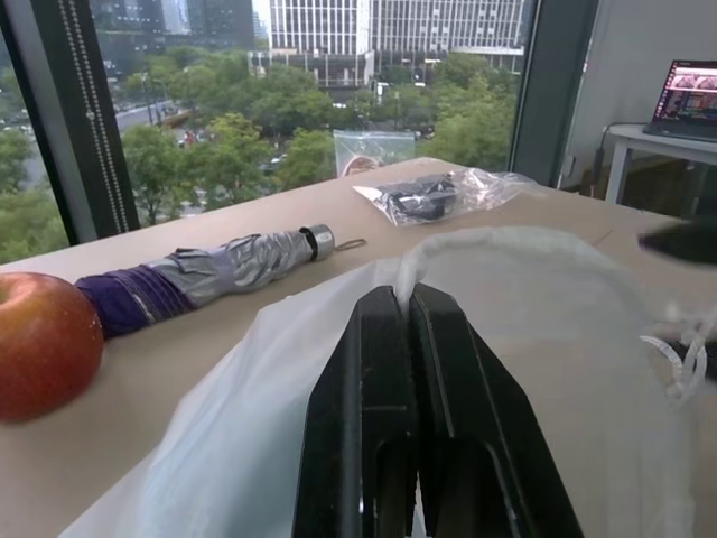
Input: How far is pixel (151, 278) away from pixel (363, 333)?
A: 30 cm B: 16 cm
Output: A
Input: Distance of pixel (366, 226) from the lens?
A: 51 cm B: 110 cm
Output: A
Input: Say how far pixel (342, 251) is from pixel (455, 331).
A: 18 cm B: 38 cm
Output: B
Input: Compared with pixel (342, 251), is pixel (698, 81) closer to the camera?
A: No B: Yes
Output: A
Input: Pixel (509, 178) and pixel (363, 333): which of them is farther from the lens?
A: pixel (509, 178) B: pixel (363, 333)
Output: A
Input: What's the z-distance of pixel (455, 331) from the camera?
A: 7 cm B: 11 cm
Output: A
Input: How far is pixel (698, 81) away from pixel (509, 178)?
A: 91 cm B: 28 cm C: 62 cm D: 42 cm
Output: A
